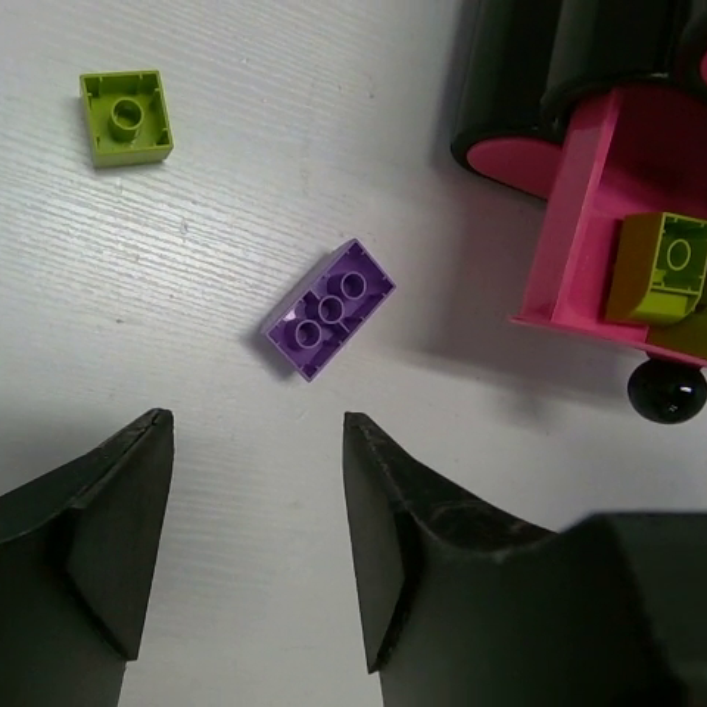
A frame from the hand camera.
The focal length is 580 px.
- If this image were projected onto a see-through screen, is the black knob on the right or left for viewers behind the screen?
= left
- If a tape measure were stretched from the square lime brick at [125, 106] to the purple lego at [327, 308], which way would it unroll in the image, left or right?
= right
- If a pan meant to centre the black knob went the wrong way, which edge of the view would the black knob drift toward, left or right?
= right
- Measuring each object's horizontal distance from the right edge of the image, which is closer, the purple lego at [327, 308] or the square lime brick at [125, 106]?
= the purple lego
